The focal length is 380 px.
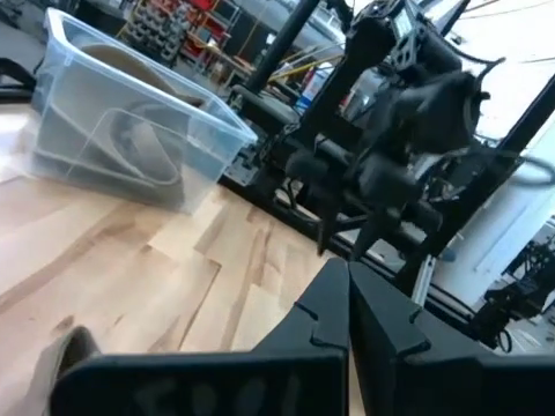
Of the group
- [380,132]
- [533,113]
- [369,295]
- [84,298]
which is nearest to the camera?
[369,295]

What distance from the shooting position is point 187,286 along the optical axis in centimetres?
34.4

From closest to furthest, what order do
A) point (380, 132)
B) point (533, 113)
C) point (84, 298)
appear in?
1. point (84, 298)
2. point (380, 132)
3. point (533, 113)

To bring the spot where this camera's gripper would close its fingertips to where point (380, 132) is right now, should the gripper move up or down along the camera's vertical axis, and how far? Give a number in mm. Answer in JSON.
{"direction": "up", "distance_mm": 101}

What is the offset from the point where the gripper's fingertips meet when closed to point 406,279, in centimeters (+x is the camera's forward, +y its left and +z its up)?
(68.4, -26.1, -13.5)

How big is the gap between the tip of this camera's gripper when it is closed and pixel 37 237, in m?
0.289

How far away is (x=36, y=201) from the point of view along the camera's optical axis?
1.119 feet

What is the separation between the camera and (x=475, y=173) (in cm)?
71.5

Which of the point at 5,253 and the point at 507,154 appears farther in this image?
the point at 507,154

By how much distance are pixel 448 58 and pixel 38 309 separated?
0.411 m

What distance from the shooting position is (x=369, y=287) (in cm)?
8.4

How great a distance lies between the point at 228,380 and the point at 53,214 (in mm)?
355

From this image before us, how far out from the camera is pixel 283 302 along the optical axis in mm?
396

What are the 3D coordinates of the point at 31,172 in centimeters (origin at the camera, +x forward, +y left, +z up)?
(36.8, 22.4, 3.2)

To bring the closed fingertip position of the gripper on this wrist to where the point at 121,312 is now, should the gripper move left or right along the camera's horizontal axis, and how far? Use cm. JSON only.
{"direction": "left", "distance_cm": 13.5}

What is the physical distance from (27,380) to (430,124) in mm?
349

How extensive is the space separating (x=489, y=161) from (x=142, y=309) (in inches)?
26.57

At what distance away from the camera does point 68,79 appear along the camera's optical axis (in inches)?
14.91

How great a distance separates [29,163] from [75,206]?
0.064 metres

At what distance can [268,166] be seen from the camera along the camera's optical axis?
2.284ft

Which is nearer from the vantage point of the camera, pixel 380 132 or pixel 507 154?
pixel 380 132

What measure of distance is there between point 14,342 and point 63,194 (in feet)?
0.542

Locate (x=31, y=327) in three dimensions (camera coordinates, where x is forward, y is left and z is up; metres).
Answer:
(0.247, 0.151, -0.074)

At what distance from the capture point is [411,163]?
0.389 metres

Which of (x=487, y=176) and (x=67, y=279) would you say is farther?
(x=487, y=176)

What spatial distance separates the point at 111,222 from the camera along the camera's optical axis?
14.58 inches

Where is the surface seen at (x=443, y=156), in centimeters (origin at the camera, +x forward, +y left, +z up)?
(36.0, -16.7, 5.2)
